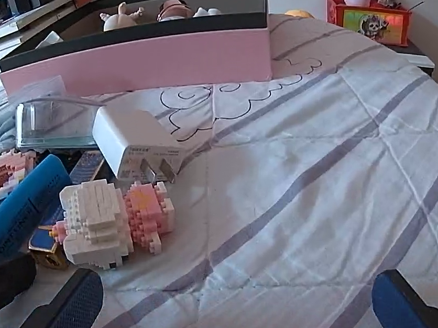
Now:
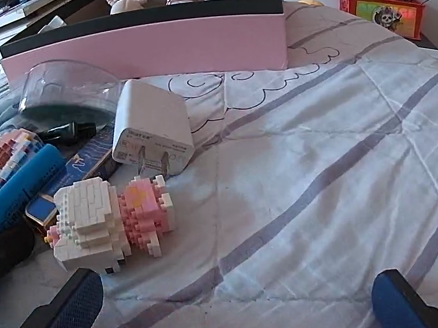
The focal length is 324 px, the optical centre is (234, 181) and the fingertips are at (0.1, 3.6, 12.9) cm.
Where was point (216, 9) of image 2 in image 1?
[204, 25]
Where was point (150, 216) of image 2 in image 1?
[153, 217]
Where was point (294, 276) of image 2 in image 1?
[277, 266]
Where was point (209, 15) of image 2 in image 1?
[197, 31]
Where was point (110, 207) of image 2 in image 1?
[119, 207]
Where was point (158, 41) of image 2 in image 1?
[150, 56]
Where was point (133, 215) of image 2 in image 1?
[138, 216]
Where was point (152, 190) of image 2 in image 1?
[154, 194]
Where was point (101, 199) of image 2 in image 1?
[110, 199]
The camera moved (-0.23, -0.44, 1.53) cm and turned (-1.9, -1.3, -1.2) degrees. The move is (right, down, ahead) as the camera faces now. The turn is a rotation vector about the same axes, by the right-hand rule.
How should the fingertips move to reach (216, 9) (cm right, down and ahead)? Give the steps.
In image 1: (204, 25)
Lens distortion: too large to triangulate
Depth by eye: about 21.4 cm
Right of the camera: about -1.4 cm
Down from the camera: about -12.7 cm
From the fingertips = (right, down, depth) - fingertips = (-1.4, -12.7, 21.4) - (0.1, 3.6, 12.9) = (-1.5, -16.3, 8.5) cm
Between the fingers? no
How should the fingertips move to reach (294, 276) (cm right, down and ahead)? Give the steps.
In image 1: (277, 266)
Lens distortion: too large to triangulate
Depth by eye: about 11.5 cm
Right of the camera = (x - centre x) * depth / focal length = (294 - 234) * 11.5 / 324 = 2.1 cm
Down from the camera = (y - centre y) * depth / focal length = (276 - 181) * 11.5 / 324 = 3.4 cm
From the fingertips = (right, down, depth) - fingertips = (2.1, 3.4, 11.5) - (0.1, 3.6, 12.9) = (2.0, -0.2, -1.4) cm
Between the fingers? maybe
